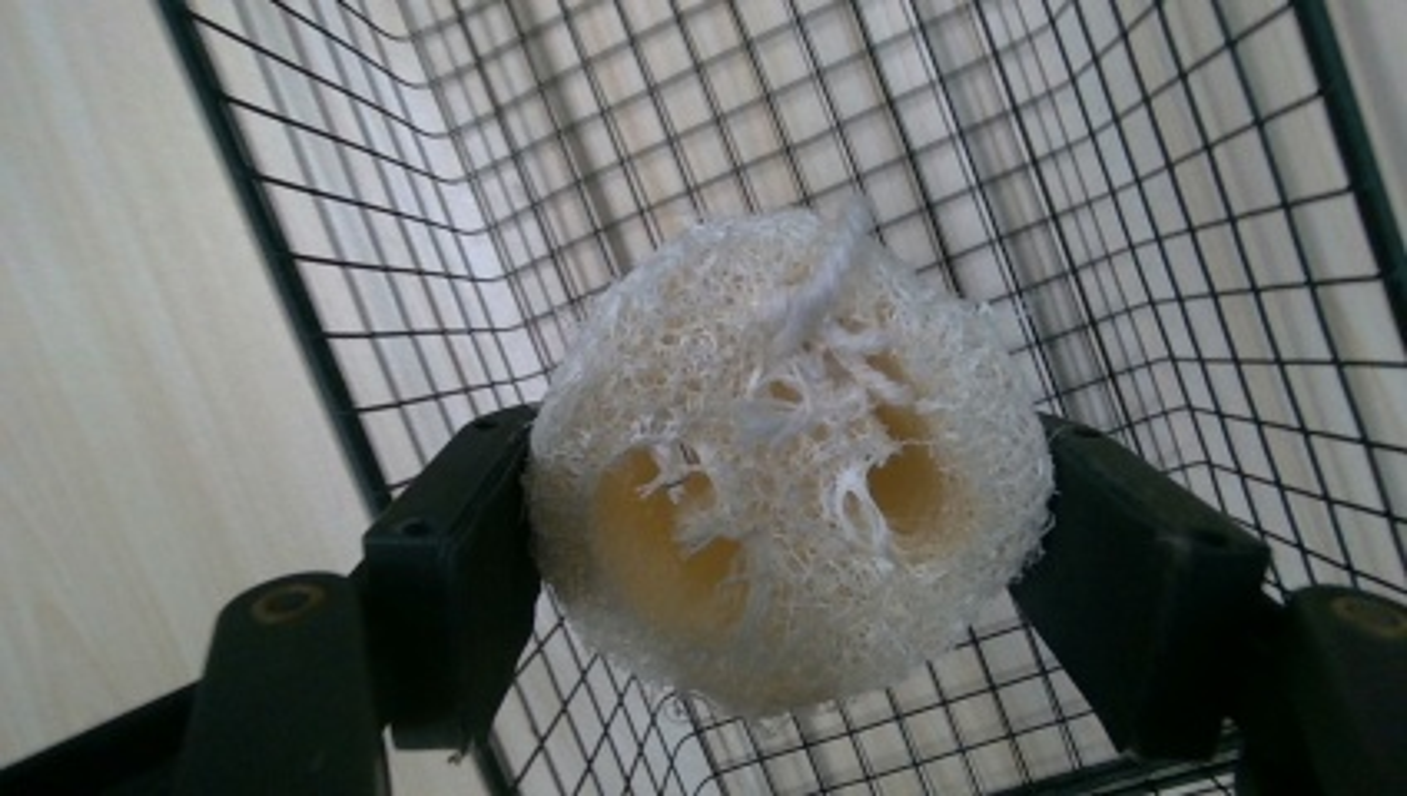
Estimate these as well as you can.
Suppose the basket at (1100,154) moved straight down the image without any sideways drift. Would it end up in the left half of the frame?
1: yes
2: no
2
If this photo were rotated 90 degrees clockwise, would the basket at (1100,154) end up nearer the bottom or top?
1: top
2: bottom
2
